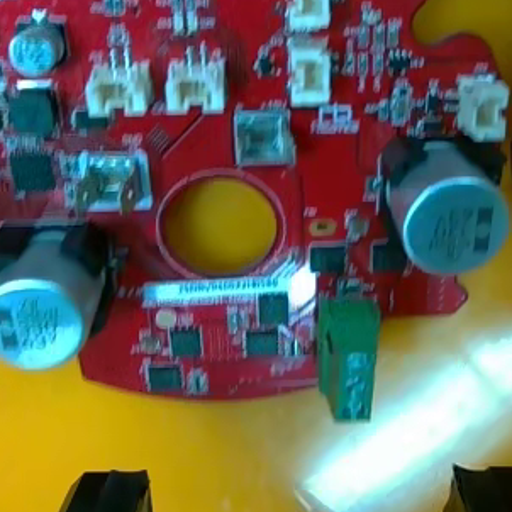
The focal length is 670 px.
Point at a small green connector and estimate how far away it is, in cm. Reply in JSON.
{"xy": [346, 336], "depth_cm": 11.0}
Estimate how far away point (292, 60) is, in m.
0.094
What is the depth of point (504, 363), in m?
0.132
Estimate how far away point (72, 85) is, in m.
0.100
